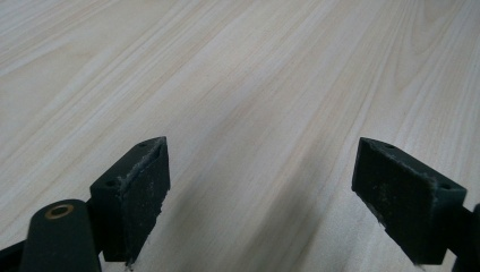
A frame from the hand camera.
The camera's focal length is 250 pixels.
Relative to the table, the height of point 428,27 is 0.0 centimeters.
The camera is 11.8 centimeters above the table.
